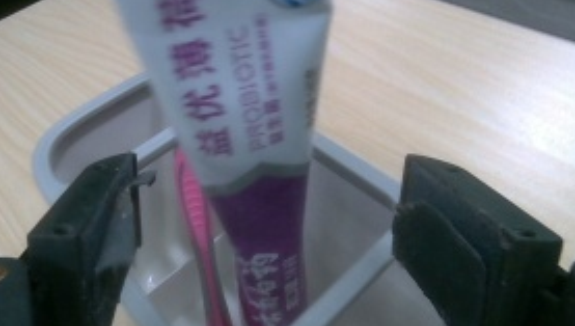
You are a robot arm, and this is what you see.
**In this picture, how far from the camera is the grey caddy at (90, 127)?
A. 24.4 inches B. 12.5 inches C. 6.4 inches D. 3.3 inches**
C. 6.4 inches

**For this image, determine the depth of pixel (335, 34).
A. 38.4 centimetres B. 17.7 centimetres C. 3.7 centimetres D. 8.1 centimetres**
A. 38.4 centimetres

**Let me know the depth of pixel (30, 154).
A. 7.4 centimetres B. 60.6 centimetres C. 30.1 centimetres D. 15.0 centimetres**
C. 30.1 centimetres

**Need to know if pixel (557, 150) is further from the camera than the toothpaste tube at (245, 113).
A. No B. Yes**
B. Yes

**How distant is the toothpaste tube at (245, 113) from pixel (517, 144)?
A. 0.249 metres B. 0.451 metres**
A. 0.249 metres

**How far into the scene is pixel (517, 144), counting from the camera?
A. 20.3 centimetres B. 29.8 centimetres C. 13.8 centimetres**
B. 29.8 centimetres

